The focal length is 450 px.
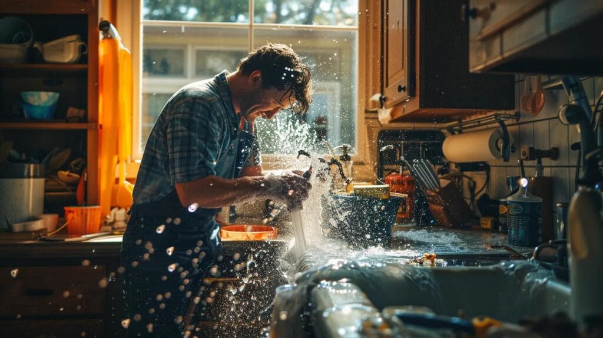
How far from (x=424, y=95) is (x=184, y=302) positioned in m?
1.21

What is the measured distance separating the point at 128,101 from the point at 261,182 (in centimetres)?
140

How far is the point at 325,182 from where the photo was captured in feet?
6.34

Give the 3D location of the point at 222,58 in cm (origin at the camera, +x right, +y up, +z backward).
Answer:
(-65, 91, -374)

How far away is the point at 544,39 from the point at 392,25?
1.60m

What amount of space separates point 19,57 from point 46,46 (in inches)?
5.3

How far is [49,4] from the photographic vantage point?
2213 millimetres

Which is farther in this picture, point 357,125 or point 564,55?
point 357,125

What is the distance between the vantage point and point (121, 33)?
2.70m

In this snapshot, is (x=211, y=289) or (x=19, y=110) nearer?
(x=211, y=289)

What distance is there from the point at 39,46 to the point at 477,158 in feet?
7.26

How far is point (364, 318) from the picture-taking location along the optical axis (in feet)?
2.19

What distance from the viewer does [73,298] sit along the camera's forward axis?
183cm

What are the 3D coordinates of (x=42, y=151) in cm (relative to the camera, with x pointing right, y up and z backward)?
(-137, 9, -238)

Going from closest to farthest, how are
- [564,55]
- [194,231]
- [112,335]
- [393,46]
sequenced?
[564,55] → [194,231] → [112,335] → [393,46]

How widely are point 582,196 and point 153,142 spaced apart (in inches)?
47.3

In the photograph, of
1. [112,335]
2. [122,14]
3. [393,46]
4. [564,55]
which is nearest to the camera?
[564,55]

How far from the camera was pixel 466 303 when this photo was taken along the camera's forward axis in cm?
102

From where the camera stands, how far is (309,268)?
3.97 ft

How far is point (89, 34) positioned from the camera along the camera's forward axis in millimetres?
2262

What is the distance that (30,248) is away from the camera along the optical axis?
1.83 meters

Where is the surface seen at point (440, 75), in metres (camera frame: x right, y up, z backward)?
(0.57, 0.38, -1.86)

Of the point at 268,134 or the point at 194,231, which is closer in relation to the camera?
the point at 194,231
